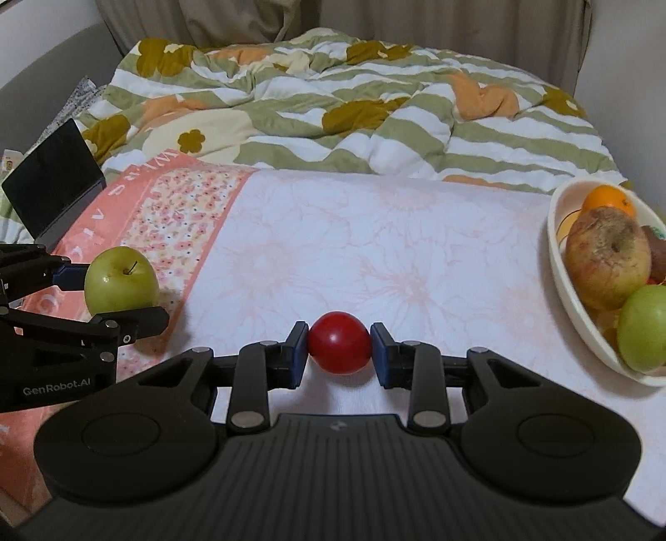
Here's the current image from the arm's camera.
<question>Quick one: depth of the cream bowl at (x=560, y=266) (centimeters)?</question>
<answer>16.6 cm.</answer>
<question>What's the range from the camera to the pale floral towel at (x=375, y=258) (centimeters)?</question>
<answer>21.9 cm.</answer>
<question>Has the point at (x=206, y=179) got more than 10 cm of space between it and the camera? Answer yes or no.</question>
<answer>Yes.</answer>
<question>Between the green apple at (x=122, y=280) and the small red fruit at (x=339, y=348), how far is it (centimeters)?</question>
<answer>12.8 cm.</answer>
<question>Tell me the distance from the viewpoint to the green apple at (x=122, y=280). I need it in centimeters.</question>
<answer>14.7 cm.</answer>
<question>The point at (x=552, y=70) nearer to the lens than the point at (x=351, y=196)? Answer yes or no.</question>
<answer>No.</answer>
<question>Distance of the small red fruit at (x=339, y=348) from the lens (centimeters)?</question>
<answer>12.7 cm.</answer>
<question>Does the gap between the lens and the point at (x=493, y=175) exceed 90 cm? Answer yes or no.</question>
<answer>No.</answer>
